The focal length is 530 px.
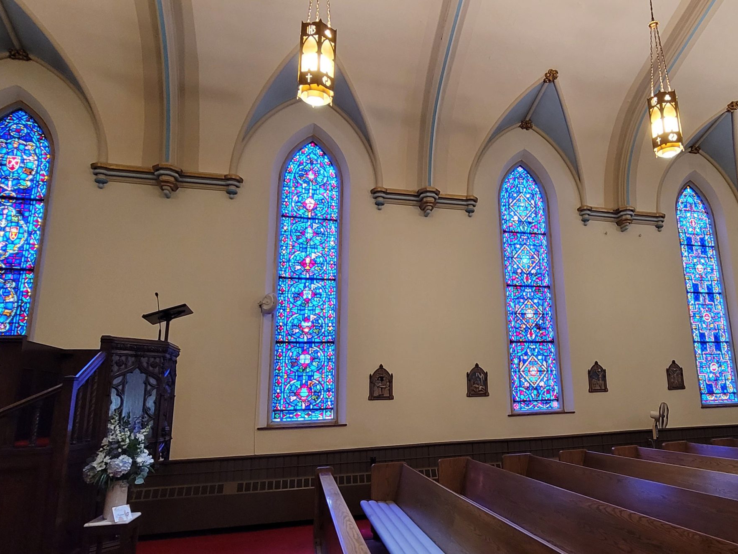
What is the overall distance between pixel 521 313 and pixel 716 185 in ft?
15.7

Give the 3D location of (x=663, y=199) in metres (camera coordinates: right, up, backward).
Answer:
(5.26, 1.38, -9.11)

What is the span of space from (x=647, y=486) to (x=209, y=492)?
4917mm

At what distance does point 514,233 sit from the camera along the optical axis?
332 inches

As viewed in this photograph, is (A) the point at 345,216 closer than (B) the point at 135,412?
No

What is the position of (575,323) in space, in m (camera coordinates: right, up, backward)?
(3.23, -0.73, -8.06)

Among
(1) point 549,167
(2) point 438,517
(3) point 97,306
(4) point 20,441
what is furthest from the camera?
(1) point 549,167

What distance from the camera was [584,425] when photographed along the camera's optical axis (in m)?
7.75

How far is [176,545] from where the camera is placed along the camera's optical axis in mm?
5882

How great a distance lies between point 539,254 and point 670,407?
3.17 metres

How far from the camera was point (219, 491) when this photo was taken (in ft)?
21.0

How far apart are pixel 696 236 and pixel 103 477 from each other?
384 inches

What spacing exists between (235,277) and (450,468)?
12.6ft

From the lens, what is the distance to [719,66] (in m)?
7.97

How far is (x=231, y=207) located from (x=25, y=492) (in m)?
4.26

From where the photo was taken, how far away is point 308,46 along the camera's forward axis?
4418 millimetres

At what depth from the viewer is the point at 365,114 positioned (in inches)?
310

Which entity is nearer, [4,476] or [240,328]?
[4,476]

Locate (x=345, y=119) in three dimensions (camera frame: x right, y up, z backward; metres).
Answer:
(-0.34, 2.39, -8.04)

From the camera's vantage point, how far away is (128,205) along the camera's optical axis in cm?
707

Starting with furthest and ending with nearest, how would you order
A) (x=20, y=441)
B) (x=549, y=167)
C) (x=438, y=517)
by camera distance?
(x=549, y=167) → (x=20, y=441) → (x=438, y=517)

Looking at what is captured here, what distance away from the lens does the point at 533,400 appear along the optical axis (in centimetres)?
787

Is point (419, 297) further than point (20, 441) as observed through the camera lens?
Yes
